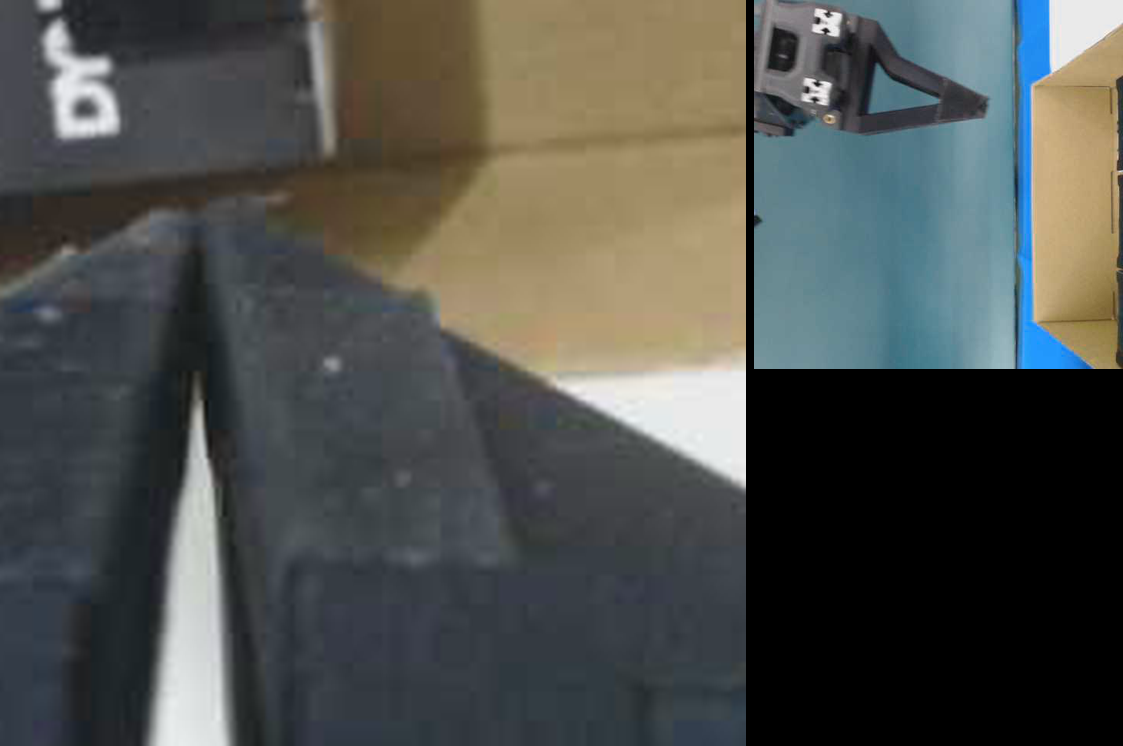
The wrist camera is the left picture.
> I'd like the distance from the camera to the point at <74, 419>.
Looks like 11.2cm.
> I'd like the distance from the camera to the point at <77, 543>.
Looks like 9.9cm.
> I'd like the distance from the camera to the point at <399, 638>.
Looks like 8.9cm.
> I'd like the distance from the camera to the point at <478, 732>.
Looks like 8.4cm.
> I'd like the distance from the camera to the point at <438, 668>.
Looks like 8.7cm.
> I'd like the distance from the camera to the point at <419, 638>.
Looks like 8.9cm.
